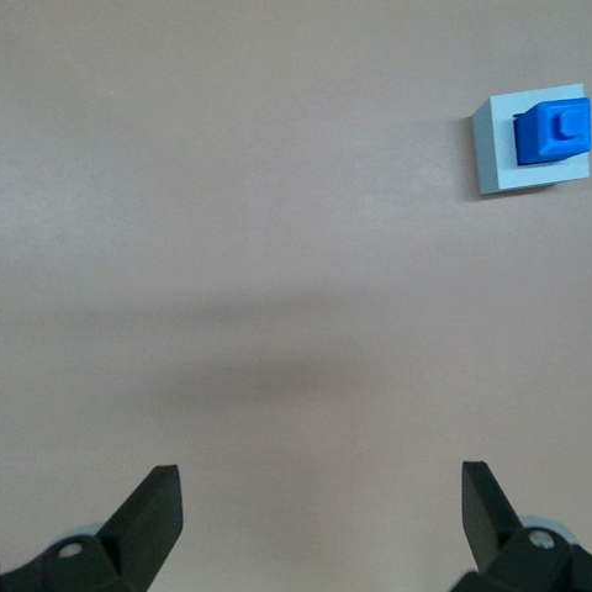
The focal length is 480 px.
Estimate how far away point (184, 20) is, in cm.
52.6
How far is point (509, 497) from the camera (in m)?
0.593
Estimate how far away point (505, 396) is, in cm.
58.0
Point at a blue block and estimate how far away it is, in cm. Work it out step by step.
Position in the image: (554, 130)
Endpoints: (516, 135), (590, 127)
Apparent span = √((590 − 516)² + (135 − 127)²) = 74 px
Physical span ≈ 6.7 cm
Depth = focal length × physical span / apparent span = 480 × 6.7 / 74 = 43.5 cm
